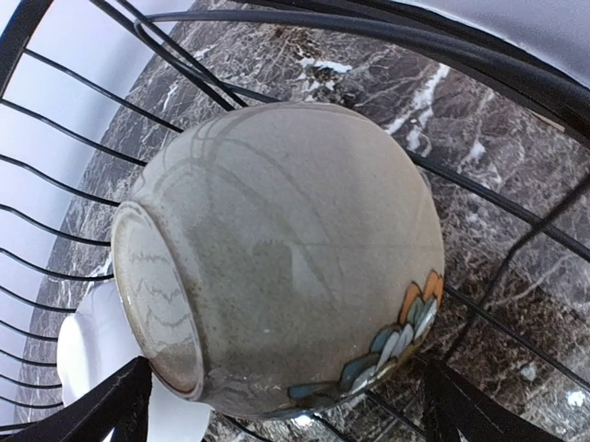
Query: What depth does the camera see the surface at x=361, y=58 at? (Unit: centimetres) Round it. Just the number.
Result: 17
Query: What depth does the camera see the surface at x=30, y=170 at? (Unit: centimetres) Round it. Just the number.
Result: 30
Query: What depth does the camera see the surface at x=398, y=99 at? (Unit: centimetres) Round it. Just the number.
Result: 15
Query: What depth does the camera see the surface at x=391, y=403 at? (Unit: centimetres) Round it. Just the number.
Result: 13
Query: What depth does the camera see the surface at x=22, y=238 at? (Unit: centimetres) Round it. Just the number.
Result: 34
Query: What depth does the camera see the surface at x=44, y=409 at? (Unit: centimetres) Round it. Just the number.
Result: 33
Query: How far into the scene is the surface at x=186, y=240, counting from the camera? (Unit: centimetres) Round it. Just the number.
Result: 7
